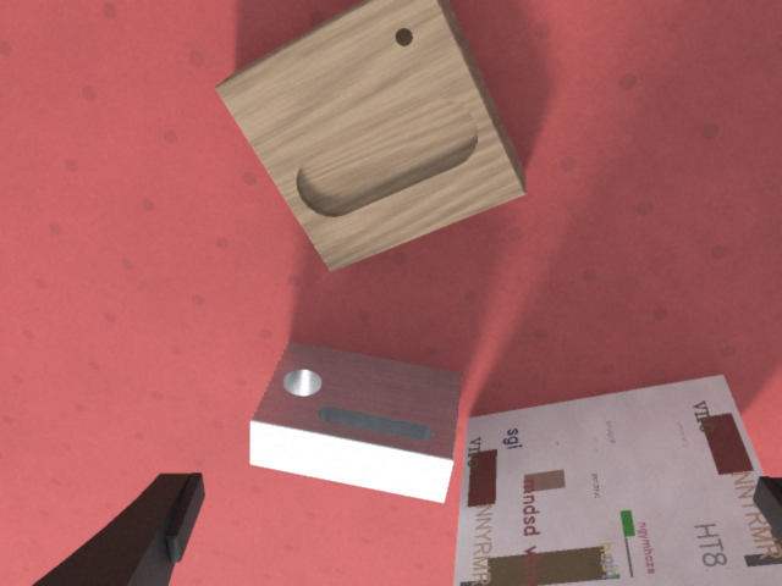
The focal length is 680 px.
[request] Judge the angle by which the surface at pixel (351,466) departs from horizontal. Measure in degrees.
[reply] Approximately 0°.
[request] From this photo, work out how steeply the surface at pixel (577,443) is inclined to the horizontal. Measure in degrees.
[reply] Approximately 90°.
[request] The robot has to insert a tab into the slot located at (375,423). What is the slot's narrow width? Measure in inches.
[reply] Approximately 0.3 in.
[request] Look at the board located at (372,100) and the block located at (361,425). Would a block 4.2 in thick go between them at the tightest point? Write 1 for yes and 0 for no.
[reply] 0
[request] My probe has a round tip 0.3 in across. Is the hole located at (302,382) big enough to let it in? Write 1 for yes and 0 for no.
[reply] 1
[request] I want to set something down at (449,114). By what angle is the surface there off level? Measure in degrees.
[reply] Approximately 0°.
